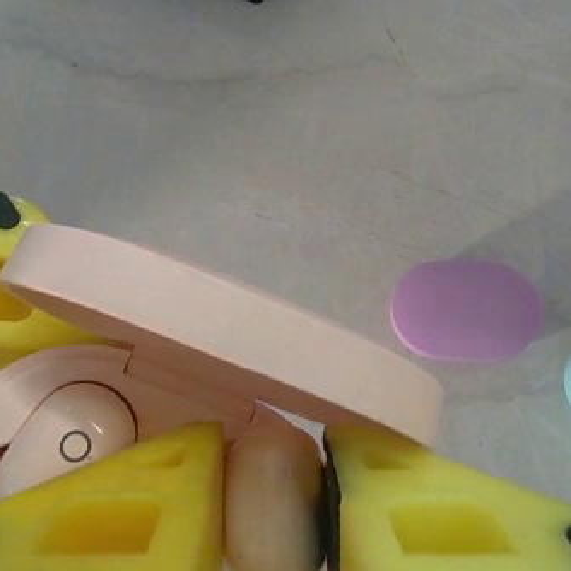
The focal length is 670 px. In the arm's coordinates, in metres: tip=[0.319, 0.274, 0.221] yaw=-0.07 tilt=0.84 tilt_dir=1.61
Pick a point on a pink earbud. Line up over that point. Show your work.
Pink earbud: at (84, 424)
Going straight down, the gripper lands at: (274, 459)
Error right in the picture ≈ -0.024 m
Error up in the picture ≈ 0.004 m
Picture right, in the arm's axes = (cos(yaw), sin(yaw)) = (cos(-0.07), sin(-0.07)) = (0.998, -0.070)
Picture up, in the arm's axes = (-sin(yaw), cos(yaw)) = (0.070, 0.998)
Move = error right · picture right + error up · picture up = -0.024 · (0.998, -0.070) + 0.004 · (0.070, 0.998) = (-0.024, 0.006) m
Target = tip + move = (0.319, 0.274) + (-0.024, 0.006) = (0.295, 0.280) m
Distance to move = √((-0.024)² + 0.006²) = 0.025 m
Already lined up (within 0.02 m)? 0.025 ≥ 0.02, so no
